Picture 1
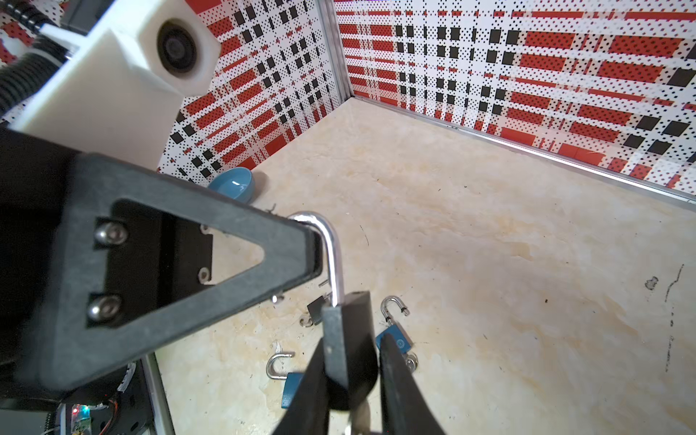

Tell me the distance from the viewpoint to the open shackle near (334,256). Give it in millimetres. Around 81 millimetres.
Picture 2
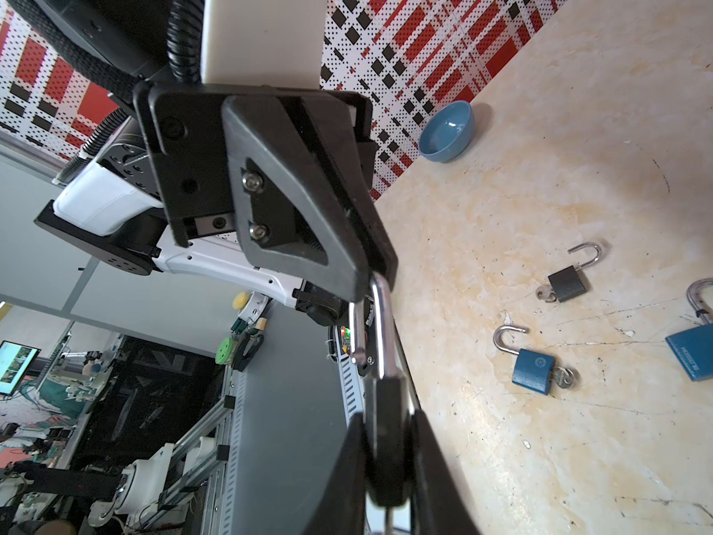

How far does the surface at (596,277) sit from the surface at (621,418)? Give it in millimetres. Around 130 millimetres.
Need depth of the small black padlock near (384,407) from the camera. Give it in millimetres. Around 77 millimetres.
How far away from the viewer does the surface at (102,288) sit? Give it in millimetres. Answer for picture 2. Around 830 millimetres.
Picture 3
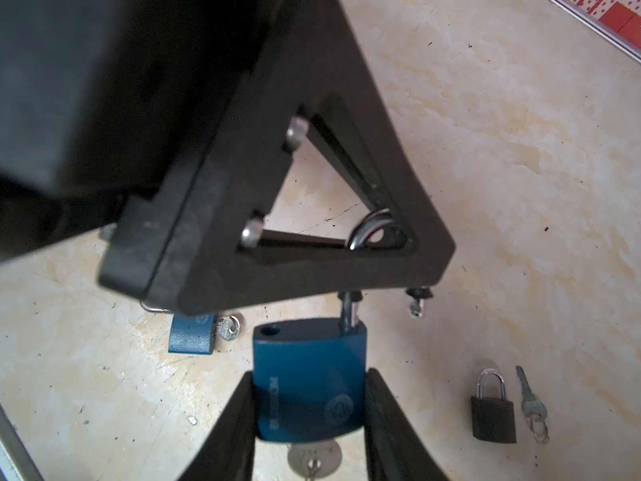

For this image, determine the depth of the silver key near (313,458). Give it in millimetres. Around 88 millimetres.
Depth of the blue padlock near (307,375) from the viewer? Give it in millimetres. Around 85 millimetres.
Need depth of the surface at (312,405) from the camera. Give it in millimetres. Around 85 millimetres.
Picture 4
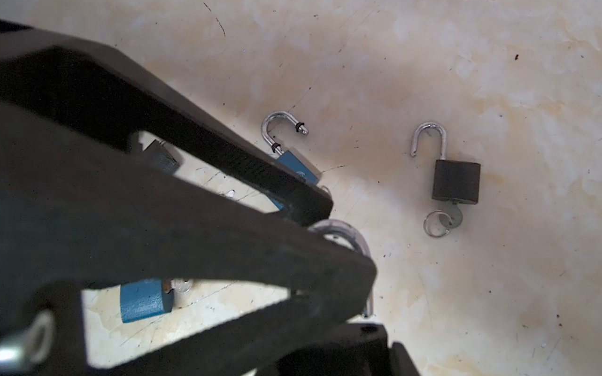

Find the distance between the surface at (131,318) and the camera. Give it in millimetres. Around 250 millimetres.
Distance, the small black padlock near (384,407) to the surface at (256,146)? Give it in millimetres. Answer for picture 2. Around 88 millimetres.
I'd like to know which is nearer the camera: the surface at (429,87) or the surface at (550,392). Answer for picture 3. The surface at (550,392).
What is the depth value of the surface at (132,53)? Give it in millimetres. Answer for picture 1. Around 94 millimetres.
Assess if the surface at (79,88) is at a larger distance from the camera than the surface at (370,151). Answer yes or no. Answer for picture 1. No.
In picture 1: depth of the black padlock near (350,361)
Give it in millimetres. Around 77 millimetres.
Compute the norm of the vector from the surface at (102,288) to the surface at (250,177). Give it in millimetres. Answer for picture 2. Around 936 millimetres.
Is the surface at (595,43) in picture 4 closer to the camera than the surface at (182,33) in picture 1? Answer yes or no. No.
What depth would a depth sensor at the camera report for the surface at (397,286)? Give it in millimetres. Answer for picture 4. Around 225 millimetres.
